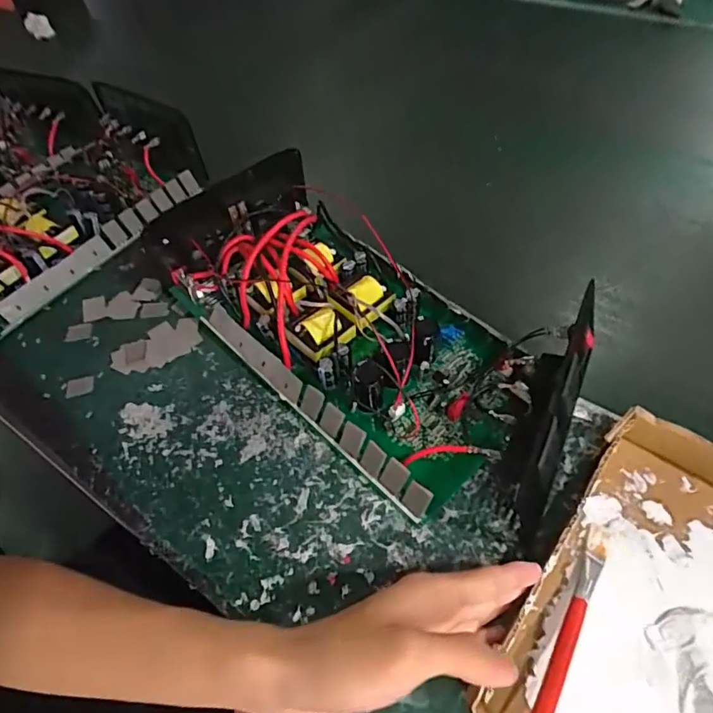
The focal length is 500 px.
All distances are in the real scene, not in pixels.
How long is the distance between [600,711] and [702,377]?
3.143 ft

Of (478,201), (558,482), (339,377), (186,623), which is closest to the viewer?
(186,623)

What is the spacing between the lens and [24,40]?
98.4 centimetres

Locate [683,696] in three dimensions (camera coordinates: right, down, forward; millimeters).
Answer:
(188, 196, 290)

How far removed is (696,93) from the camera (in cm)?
76.5

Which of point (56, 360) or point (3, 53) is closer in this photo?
point (56, 360)

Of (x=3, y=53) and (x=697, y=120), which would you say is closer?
(x=697, y=120)

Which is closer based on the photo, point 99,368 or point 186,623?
point 186,623

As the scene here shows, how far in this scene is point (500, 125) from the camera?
631 millimetres

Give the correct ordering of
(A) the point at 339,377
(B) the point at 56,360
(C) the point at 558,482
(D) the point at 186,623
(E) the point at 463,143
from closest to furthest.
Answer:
(D) the point at 186,623 → (C) the point at 558,482 → (A) the point at 339,377 → (B) the point at 56,360 → (E) the point at 463,143

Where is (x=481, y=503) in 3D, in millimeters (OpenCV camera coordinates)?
(92, 108, 370)

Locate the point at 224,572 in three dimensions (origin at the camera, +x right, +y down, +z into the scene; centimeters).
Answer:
(-9.3, 15.2, 35.5)

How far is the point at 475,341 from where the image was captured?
17.81 inches

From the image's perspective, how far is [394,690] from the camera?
217mm

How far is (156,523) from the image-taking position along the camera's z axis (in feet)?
1.245

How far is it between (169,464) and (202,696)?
0.185 m

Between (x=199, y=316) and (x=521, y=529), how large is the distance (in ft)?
1.125

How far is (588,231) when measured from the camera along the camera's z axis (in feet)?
2.728

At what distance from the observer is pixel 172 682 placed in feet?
0.856

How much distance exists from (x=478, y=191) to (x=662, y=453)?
1.531 ft

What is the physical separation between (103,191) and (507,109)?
483 mm

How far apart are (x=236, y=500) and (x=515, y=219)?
2.025 ft

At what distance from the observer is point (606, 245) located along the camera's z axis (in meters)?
0.855
